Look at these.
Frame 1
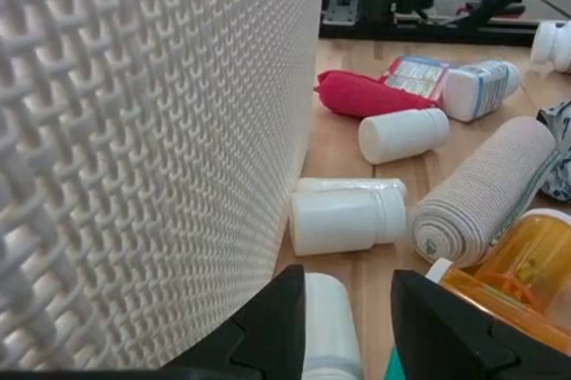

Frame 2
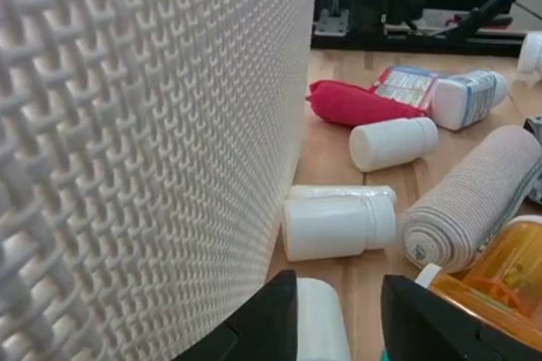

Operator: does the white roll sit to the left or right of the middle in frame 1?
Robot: right
